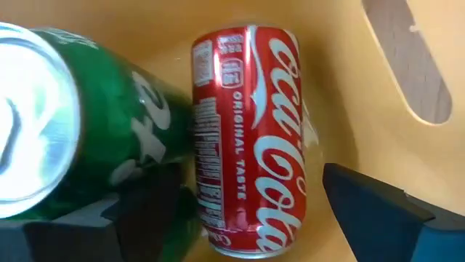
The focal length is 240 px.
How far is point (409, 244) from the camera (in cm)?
6.2
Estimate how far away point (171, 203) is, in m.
0.09
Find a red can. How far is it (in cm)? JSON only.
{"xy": [251, 138], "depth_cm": 10.3}
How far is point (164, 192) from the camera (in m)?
0.09
